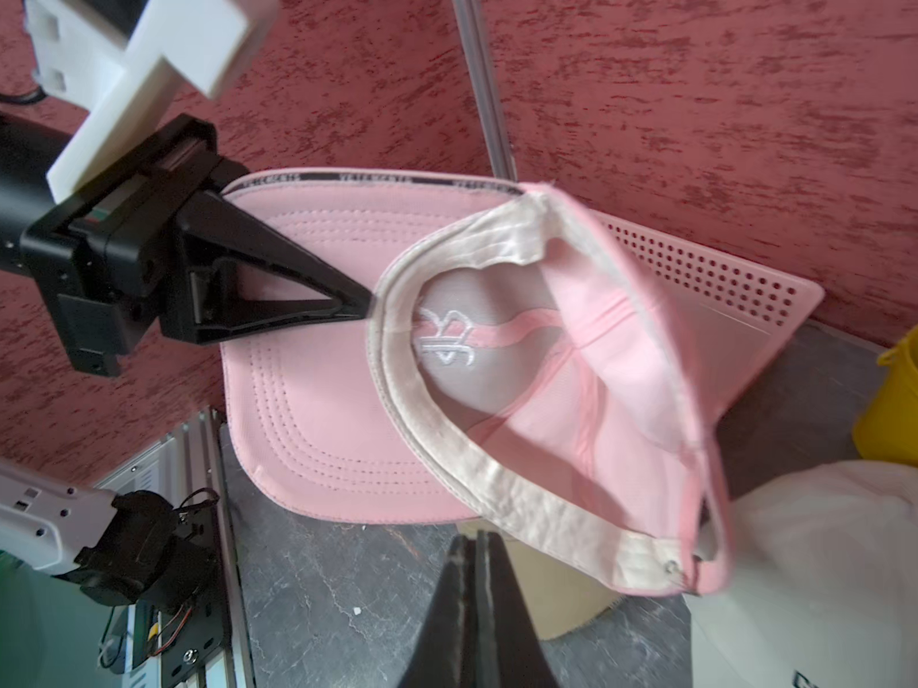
To keep a tool well away from the pink cap @ 504,399, on which side of the white cap @ 878,593 should it wait, right or left in the image?
Answer:
right
To move the white cap @ 878,593 farther from the middle of the picture, which way would it have to go, left or right?
Answer:
right
